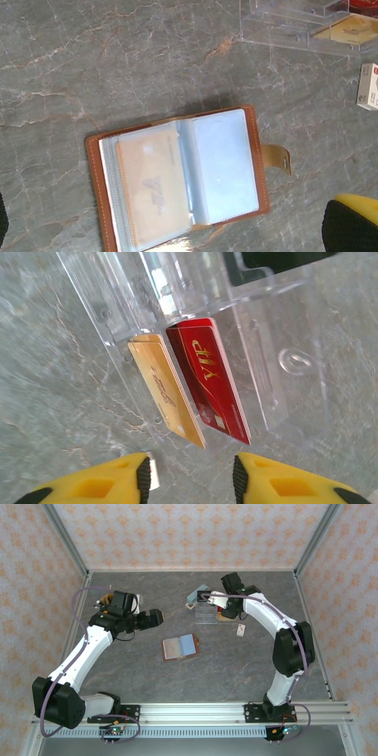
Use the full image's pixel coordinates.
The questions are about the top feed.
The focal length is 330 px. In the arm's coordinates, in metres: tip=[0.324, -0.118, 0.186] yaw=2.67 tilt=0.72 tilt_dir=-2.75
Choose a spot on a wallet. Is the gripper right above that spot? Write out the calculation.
Wallet: pixel (227, 166)
Going straight down, the gripper lands at: (53, 149)
Error right in the image ≈ 0.149 m
Error up in the image ≈ -0.023 m
Image right, in the arm's axes = (cos(yaw), sin(yaw)) = (cos(2.67), sin(2.67)) = (-0.891, 0.454)
Image up, in the arm's axes = (-sin(yaw), cos(yaw)) = (-0.454, -0.891)
Move = error right × image right + error up × image up = 0.149 × (-0.891, 0.454) + (-0.023) × (-0.454, -0.891) = (-0.122, 0.088) m
Target = tip + move = (0.324, -0.118) + (-0.122, 0.088) = (0.202, -0.030) m
Distance to move = √((-0.122)² + 0.088²) = 0.150 m
Lined up (within 0.02 m)? 0.150 ≥ 0.02, so no
